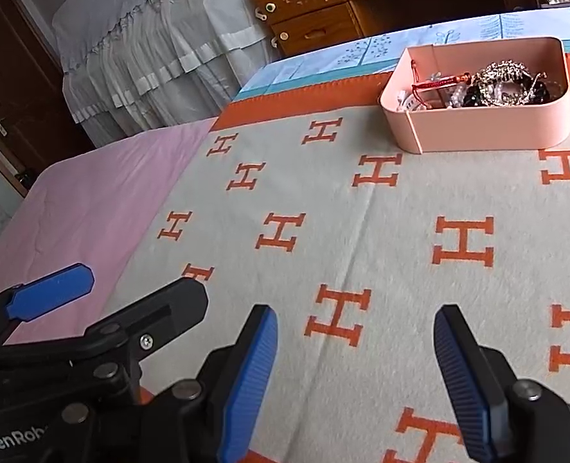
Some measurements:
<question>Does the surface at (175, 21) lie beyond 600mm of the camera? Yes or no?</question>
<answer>yes</answer>
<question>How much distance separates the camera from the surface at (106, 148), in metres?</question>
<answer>1.36m</answer>
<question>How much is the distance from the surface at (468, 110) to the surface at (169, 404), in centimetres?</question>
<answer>30cm</answer>
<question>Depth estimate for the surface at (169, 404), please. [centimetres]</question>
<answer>8cm</answer>
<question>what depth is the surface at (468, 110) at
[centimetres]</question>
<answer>29cm</answer>
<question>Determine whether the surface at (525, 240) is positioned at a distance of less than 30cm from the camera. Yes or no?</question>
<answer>yes</answer>
